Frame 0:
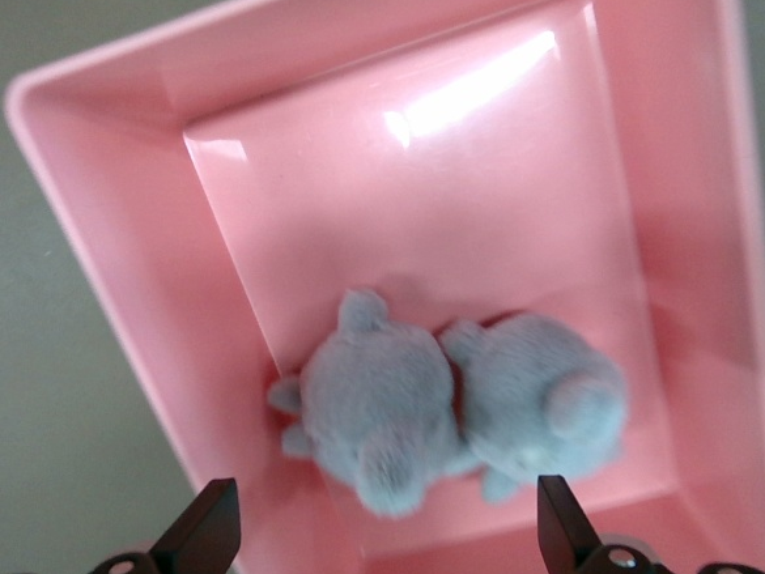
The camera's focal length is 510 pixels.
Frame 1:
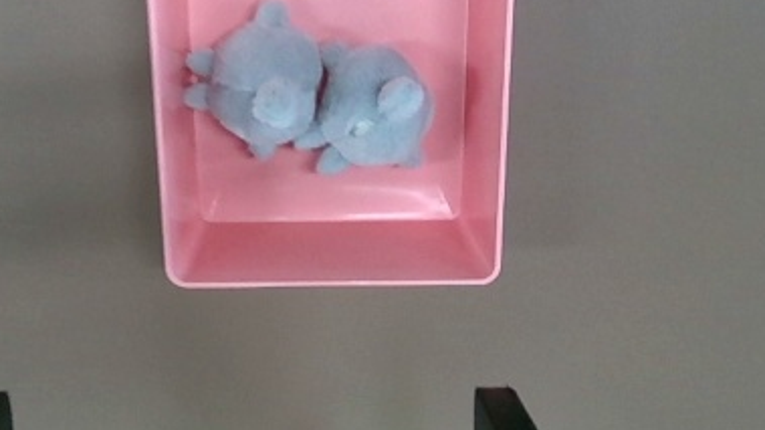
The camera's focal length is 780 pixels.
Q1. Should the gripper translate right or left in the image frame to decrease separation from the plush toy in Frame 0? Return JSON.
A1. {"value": "right"}

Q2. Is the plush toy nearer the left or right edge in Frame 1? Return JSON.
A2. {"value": "left"}

